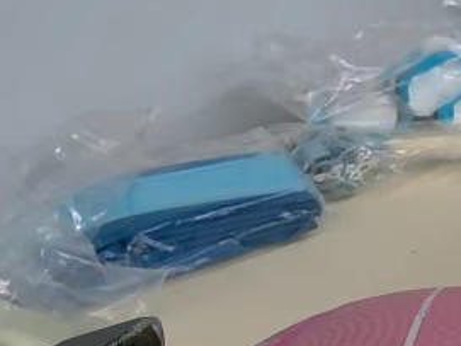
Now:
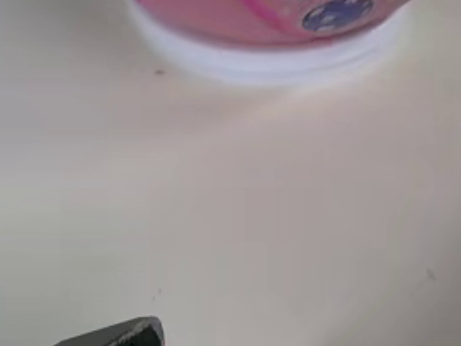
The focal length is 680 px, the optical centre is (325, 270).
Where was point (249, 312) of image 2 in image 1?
out of view
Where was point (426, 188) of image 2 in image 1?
out of view
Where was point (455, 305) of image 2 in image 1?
out of view
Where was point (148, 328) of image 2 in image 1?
on the gripper
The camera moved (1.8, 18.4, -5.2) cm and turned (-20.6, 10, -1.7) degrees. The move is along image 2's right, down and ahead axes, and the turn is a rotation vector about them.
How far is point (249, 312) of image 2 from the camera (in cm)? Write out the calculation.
Same point in image 1: out of view, so can't triangulate
Depth ≈ 18.3 cm
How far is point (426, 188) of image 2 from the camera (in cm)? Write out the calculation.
Same point in image 1: out of view, so can't triangulate
Depth ≈ 21.6 cm
